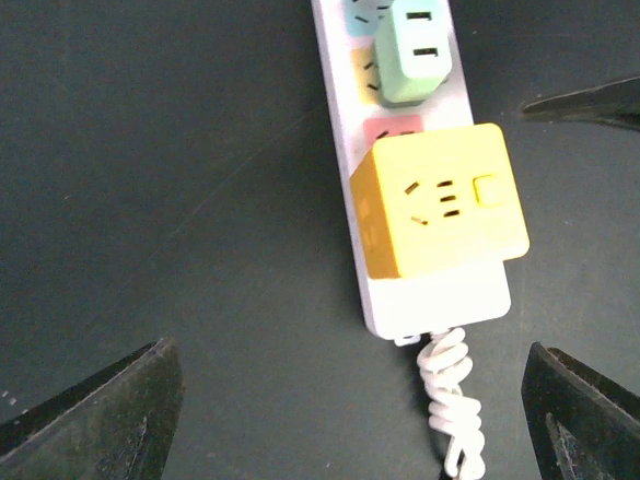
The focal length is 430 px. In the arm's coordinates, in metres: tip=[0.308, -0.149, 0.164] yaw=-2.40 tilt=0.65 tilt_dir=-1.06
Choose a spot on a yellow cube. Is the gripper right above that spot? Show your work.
Yellow cube: pixel (443, 201)
Spot straight below the gripper: (310, 326)
Offset right in the picture ≈ 0.049 m
Offset up in the picture ≈ 0.056 m
Picture right, in the arm's axes = (cos(yaw), sin(yaw)) = (cos(-2.40), sin(-2.40)) = (-0.737, -0.675)
Picture up, in the arm's axes = (-sin(yaw), cos(yaw)) = (0.675, -0.737)
Move = offset right · picture right + offset up · picture up = 0.049 · (-0.737, -0.675) + 0.056 · (0.675, -0.737) = (0.002, -0.074) m
New position = tip + move = (0.308, -0.149) + (0.002, -0.074) = (0.310, -0.223) m
Distance to move = √(0.002² + (-0.074)²) = 0.074 m
Lined up (within 0.02 m)? 0.074 ≥ 0.02, so no
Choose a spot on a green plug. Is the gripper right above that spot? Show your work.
Green plug: pixel (412, 48)
Spot straight below the gripper: (310, 326)
Offset right in the picture ≈ 0.040 m
Offset up in the picture ≈ 0.131 m
Picture right, in the arm's axes = (cos(yaw), sin(yaw)) = (cos(-2.40), sin(-2.40)) = (-0.737, -0.675)
Picture up, in the arm's axes = (-sin(yaw), cos(yaw)) = (0.675, -0.737)
Move = offset right · picture right + offset up · picture up = 0.040 · (-0.737, -0.675) + 0.131 · (0.675, -0.737) = (0.059, -0.124) m
New position = tip + move = (0.308, -0.149) + (0.059, -0.124) = (0.367, -0.273) m
Distance to move = √(0.059² + (-0.124)²) = 0.137 m
Lined up (within 0.02 m)? 0.137 ≥ 0.02, so no
